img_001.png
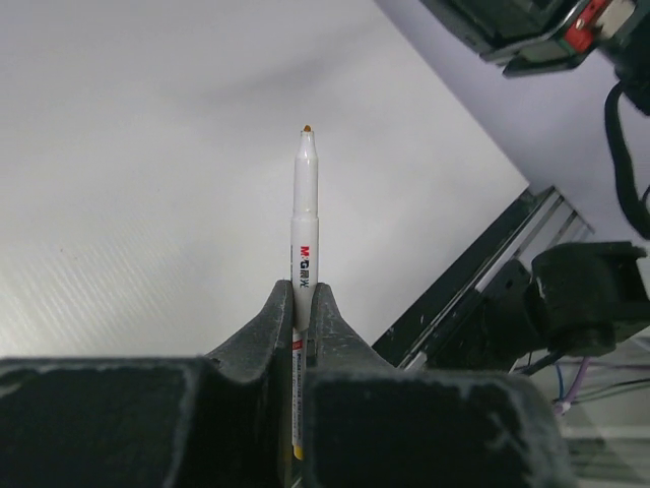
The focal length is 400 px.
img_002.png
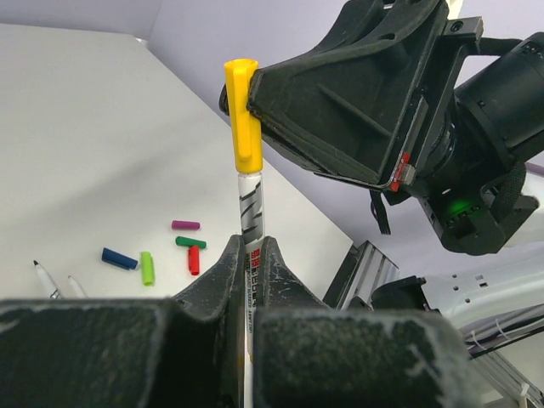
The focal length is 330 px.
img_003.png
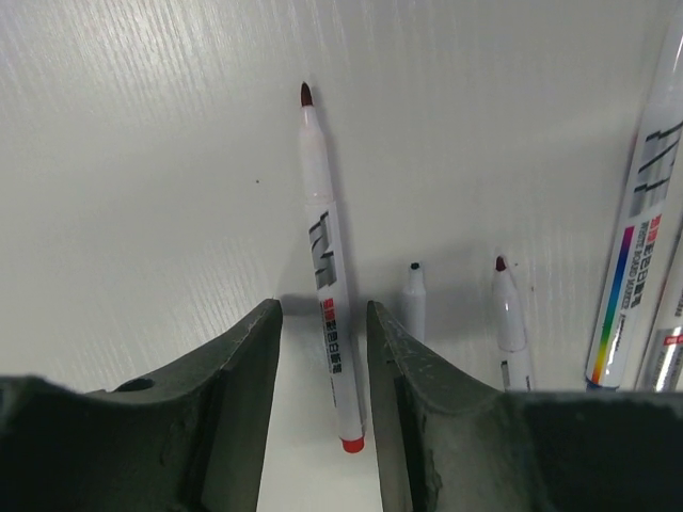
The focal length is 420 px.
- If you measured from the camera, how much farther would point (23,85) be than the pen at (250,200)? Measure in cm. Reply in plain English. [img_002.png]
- Something like 35.2 centimetres.
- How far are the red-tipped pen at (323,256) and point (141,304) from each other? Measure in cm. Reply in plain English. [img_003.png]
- The distance is about 7.5 centimetres.
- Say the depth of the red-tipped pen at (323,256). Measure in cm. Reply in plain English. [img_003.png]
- Estimated at 13.9 centimetres.
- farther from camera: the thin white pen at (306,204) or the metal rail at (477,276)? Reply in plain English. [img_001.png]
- It's the metal rail.
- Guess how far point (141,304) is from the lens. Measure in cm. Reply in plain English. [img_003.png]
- The camera is 15.8 centimetres from point (141,304).
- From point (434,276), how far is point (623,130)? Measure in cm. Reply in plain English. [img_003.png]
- I'd say 7.0 centimetres.
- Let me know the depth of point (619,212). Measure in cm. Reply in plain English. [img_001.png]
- It's 55.6 centimetres away.
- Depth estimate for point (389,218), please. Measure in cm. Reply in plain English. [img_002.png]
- Its depth is about 71.2 centimetres.
